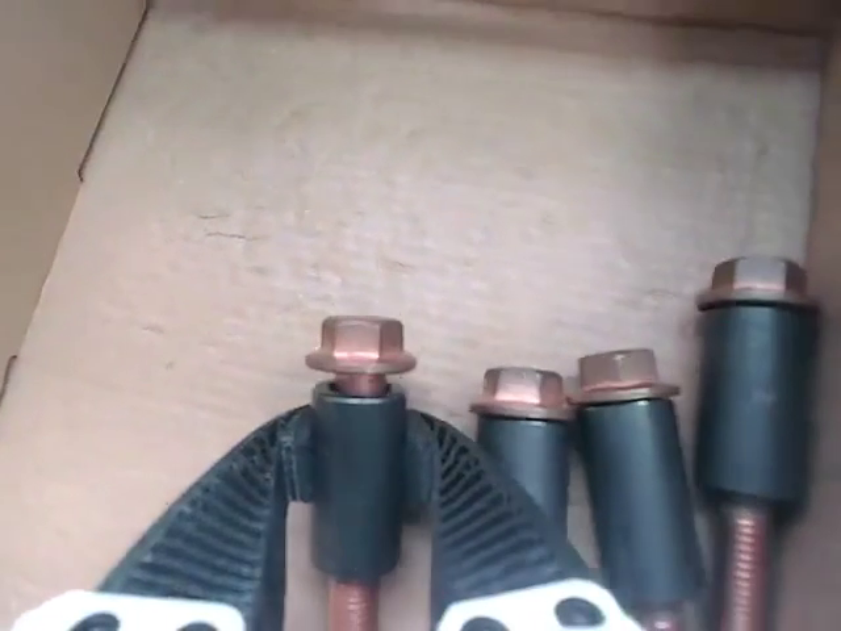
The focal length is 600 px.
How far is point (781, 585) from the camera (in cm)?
12.2
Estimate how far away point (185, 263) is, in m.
0.166
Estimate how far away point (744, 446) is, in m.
0.121
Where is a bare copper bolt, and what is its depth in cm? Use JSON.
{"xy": [521, 393], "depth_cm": 12.7}
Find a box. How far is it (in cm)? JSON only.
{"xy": [523, 178], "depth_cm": 15.3}
